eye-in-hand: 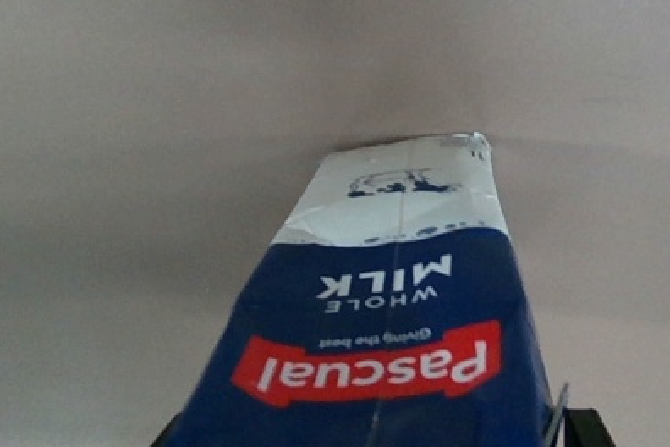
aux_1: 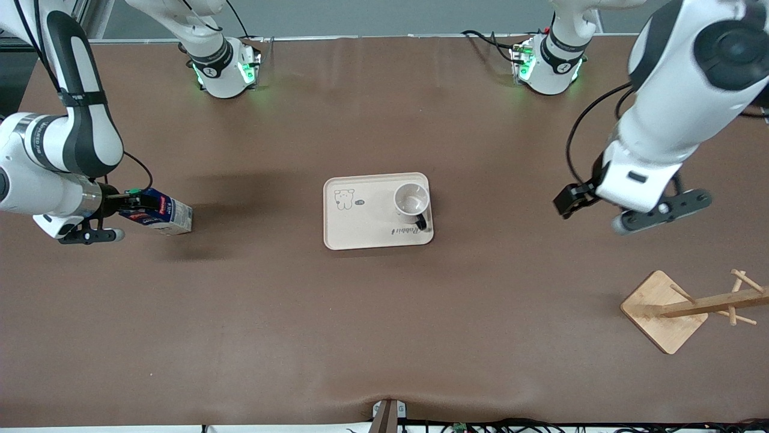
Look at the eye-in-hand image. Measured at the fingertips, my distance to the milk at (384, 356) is 3.7 cm.
